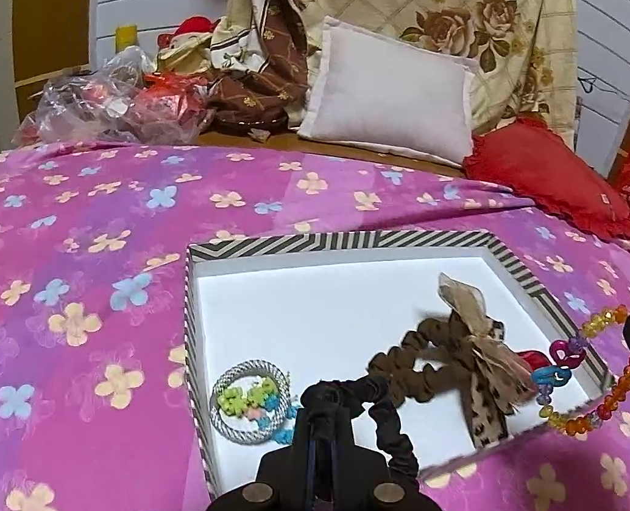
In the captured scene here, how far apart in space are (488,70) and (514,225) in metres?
0.599

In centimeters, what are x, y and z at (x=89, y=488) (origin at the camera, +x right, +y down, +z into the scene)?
(-14.0, 13.4, 16.4)

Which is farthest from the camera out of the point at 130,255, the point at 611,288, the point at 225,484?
the point at 611,288

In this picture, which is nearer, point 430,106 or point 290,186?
point 290,186

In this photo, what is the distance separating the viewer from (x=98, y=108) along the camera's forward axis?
0.708 m

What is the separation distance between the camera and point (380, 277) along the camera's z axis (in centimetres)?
35.8

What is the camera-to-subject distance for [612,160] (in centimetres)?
101.2

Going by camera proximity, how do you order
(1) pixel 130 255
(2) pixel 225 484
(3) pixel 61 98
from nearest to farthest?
(2) pixel 225 484, (1) pixel 130 255, (3) pixel 61 98

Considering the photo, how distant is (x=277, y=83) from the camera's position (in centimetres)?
77.3

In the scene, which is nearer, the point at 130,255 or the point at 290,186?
the point at 130,255

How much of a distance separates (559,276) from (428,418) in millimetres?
327

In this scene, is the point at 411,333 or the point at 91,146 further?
the point at 91,146

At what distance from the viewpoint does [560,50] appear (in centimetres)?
72.5

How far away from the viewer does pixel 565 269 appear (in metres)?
0.445

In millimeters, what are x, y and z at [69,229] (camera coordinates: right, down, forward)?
(-296, -44, 384)

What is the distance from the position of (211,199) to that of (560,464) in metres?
0.465

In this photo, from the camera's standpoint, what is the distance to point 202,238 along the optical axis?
39.0cm

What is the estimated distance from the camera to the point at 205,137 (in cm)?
77.9

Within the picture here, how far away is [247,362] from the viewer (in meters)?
0.241

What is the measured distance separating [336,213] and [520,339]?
0.252 meters

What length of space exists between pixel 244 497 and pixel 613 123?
146.9 cm

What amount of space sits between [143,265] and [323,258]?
0.177 m

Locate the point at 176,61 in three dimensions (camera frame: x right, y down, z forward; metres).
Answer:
(-0.343, -0.503, 0.812)
